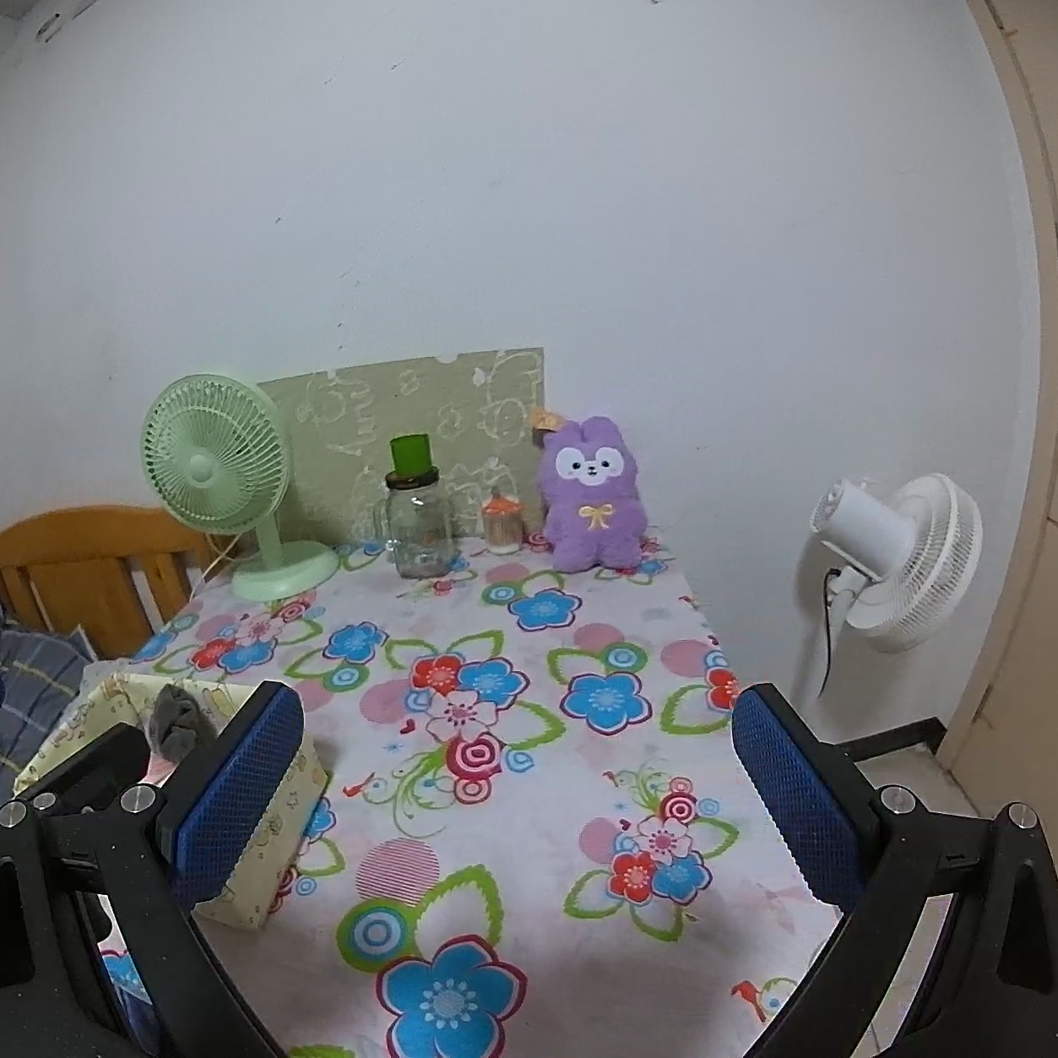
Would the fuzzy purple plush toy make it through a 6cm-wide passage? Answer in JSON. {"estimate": false}
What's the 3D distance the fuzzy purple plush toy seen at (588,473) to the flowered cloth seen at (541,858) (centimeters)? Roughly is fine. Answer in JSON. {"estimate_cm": 49}
